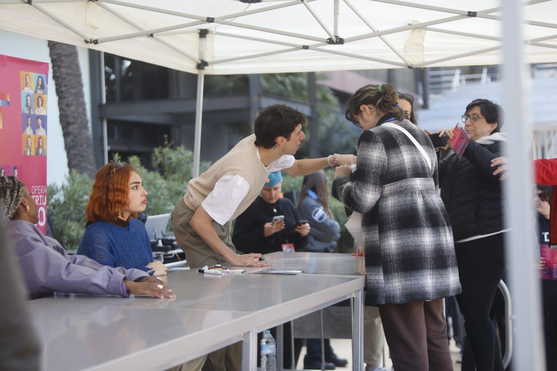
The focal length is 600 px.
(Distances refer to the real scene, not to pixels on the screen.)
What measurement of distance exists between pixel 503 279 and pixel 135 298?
2.42 metres

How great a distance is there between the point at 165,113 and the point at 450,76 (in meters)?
13.5

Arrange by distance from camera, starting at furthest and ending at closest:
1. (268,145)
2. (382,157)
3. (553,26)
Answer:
(553,26) → (268,145) → (382,157)

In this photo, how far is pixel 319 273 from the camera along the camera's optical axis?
2.77 metres

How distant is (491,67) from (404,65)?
15.9 meters

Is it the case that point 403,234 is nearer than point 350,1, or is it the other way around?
point 403,234

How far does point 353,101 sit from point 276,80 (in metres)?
9.89

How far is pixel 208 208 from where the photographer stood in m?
2.81

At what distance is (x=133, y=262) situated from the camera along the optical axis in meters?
2.63

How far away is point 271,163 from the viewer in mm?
3092

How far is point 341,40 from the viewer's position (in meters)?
3.95

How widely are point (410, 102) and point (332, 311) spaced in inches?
62.6

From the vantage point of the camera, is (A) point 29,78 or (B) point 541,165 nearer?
(B) point 541,165

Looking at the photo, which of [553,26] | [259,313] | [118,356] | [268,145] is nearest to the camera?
[118,356]

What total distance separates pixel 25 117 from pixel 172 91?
8.09 metres

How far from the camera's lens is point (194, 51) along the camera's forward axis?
457 centimetres

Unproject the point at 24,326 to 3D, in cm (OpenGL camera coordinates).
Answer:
(-31, -17, -73)

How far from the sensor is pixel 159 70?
12.0 m

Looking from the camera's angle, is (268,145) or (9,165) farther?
(9,165)

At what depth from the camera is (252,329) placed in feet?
5.72

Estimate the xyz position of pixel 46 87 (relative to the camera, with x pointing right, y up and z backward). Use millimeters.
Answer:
(-1611, 681, -4152)

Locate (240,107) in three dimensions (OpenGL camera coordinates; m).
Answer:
(-0.62, 1.27, -9.74)

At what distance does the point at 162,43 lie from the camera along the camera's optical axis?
429cm
